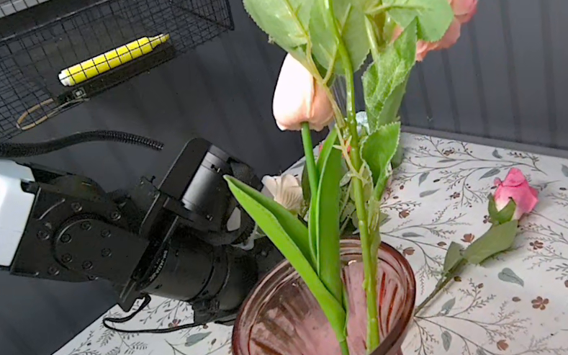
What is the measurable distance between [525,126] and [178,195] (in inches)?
21.06

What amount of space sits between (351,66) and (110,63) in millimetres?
409

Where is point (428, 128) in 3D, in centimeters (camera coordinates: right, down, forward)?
(26.5, -8.3, 84.4)

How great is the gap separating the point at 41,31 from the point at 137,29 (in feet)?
0.37

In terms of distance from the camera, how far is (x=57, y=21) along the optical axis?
670 millimetres

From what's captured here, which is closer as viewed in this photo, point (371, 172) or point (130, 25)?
point (371, 172)

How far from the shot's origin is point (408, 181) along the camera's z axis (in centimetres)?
69.6

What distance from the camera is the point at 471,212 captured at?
0.59 m

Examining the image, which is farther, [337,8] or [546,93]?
[546,93]

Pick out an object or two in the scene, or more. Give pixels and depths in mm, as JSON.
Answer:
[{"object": "single pink bud", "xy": [514, 191], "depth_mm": 521}]

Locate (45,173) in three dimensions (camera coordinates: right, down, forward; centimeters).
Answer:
(-15.8, -0.2, 37.5)

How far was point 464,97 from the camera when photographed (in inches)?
29.30

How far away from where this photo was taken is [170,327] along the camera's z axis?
2.100 ft

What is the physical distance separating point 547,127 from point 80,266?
0.61 meters

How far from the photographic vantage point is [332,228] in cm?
27.7

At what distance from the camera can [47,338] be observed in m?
0.75

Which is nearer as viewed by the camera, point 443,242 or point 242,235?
point 242,235

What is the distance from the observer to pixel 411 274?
0.24 m
